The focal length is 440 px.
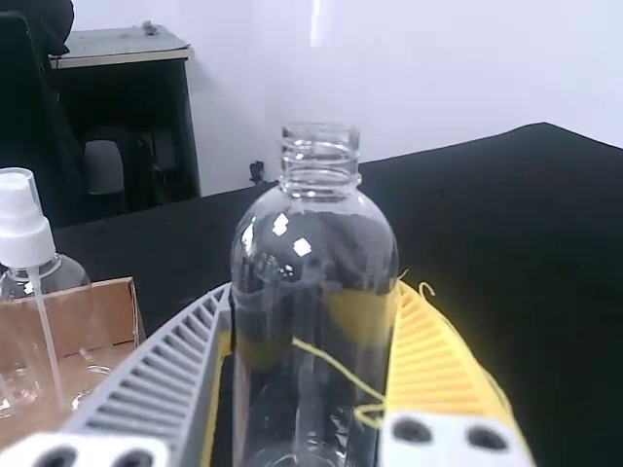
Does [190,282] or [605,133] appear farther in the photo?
[605,133]

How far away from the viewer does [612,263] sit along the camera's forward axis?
0.404m

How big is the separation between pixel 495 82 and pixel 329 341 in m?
0.842

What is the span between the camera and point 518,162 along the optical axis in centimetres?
62.8

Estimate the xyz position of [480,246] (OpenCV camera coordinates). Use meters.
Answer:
(0.176, 0.019, 0.435)

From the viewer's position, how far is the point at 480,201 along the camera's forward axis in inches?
20.59

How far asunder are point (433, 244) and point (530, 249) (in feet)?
0.294

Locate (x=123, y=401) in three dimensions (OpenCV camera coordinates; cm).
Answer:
(-3.4, 3.3, 8.5)

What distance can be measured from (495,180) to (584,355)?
31.4cm

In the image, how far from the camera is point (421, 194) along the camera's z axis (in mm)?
546

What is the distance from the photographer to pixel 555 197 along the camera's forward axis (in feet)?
1.729

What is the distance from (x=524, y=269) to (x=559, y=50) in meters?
0.516

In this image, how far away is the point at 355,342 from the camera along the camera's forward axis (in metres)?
0.104

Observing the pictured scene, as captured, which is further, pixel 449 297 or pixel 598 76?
pixel 598 76

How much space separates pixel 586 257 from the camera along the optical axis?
41.3 centimetres

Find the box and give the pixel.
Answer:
[92, 315]

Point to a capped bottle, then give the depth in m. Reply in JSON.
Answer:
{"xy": [24, 244], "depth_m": 0.195}

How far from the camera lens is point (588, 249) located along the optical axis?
0.425 meters

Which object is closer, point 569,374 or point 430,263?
point 569,374
